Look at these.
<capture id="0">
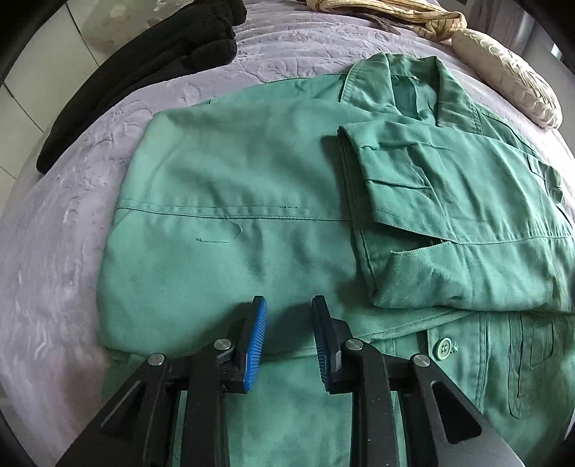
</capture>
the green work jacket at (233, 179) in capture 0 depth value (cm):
14.3
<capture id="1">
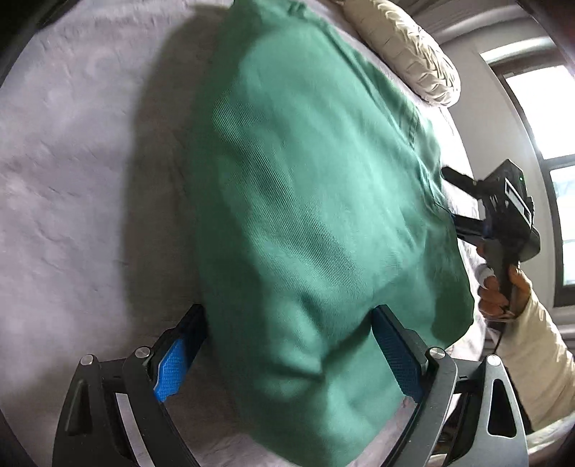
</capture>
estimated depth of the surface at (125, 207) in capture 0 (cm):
13.6
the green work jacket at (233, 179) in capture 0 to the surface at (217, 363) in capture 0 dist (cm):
11.6
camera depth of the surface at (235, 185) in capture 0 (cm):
14.1
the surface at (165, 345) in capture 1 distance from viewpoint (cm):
7.6
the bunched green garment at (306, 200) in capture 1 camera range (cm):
9.2
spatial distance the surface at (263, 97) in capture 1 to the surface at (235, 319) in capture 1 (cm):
9.9
